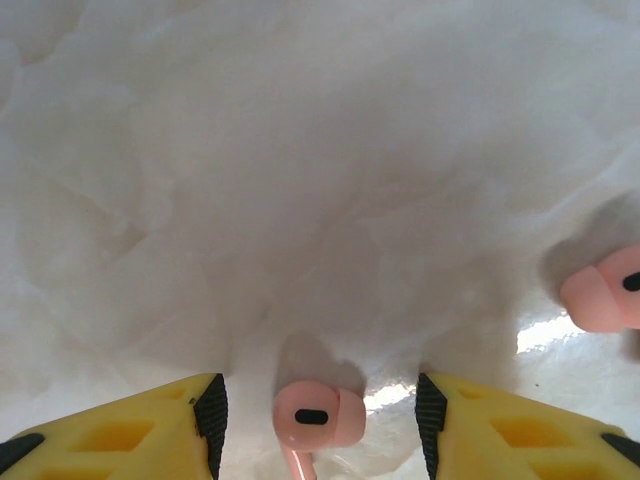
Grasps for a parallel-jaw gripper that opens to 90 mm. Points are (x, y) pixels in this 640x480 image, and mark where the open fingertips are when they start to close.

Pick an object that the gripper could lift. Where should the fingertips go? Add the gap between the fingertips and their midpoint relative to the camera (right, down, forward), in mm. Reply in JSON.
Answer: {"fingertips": [[307, 463], [334, 338]], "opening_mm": 37, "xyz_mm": [0, 39, 95]}

